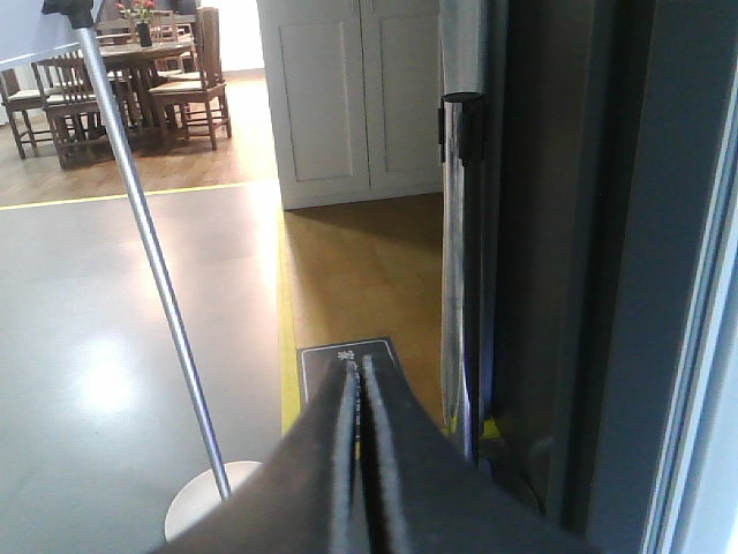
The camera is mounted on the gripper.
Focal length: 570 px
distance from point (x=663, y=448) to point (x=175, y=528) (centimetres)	109.1
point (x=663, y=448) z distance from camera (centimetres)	31.8
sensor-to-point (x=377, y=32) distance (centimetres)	268.5
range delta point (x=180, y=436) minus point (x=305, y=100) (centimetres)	-130.5
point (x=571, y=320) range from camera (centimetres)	36.1
